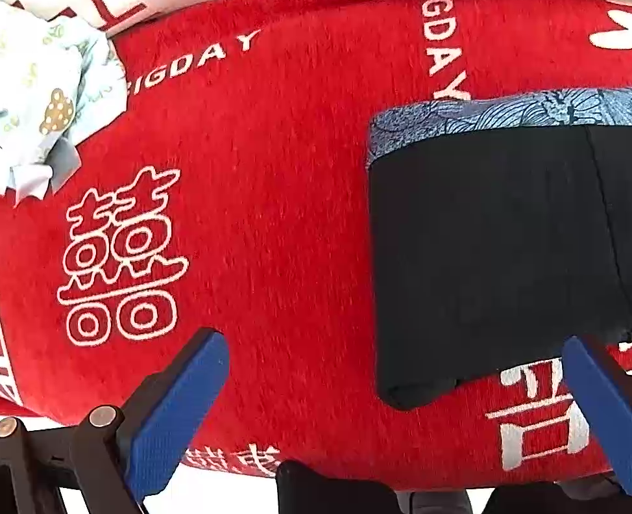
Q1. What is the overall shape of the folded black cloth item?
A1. Roughly rectangular

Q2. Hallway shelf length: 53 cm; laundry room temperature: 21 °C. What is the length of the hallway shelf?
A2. 53 cm

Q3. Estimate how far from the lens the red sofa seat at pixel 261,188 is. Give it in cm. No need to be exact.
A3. The camera is 39 centimetres from the red sofa seat at pixel 261,188.

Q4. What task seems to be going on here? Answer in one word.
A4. Folding

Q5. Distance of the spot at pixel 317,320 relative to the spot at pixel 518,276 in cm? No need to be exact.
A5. approx 18 centimetres

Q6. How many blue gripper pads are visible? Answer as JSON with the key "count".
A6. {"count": 2}

